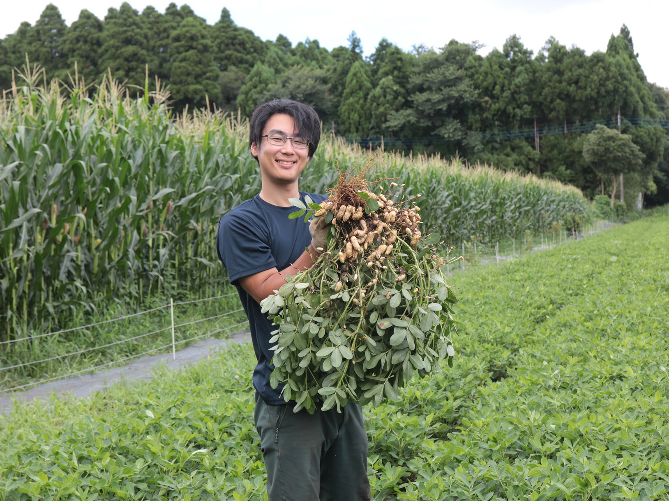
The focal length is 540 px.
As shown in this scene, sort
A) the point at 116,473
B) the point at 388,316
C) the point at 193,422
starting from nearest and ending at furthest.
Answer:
1. the point at 388,316
2. the point at 116,473
3. the point at 193,422

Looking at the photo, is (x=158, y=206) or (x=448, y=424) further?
(x=158, y=206)

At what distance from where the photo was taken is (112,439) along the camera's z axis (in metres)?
3.35

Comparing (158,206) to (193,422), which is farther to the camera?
(158,206)

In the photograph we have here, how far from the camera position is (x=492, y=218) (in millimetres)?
20103

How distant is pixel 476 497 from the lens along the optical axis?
2.58 meters

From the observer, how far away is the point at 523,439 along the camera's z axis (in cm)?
313

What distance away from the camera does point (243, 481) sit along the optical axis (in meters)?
2.88

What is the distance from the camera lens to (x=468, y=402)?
12.7 ft

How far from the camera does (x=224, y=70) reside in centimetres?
5437

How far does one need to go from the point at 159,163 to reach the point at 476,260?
1023cm

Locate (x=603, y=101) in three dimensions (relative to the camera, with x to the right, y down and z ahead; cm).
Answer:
(2462, -1367, 5002)

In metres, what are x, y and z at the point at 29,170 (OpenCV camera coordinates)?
(-3.24, -0.85, 5.72)

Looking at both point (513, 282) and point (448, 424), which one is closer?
point (448, 424)

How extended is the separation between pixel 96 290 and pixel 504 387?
4970mm

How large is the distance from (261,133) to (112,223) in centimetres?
486

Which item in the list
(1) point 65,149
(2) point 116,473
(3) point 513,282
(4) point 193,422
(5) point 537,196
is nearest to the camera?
(2) point 116,473

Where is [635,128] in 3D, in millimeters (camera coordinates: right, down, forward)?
(26241, -10670, 47580)

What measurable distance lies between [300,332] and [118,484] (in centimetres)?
185

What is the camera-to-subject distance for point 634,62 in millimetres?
58667

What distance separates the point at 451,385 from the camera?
429 centimetres

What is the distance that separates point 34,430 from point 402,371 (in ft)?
10.4

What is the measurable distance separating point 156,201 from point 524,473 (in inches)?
237
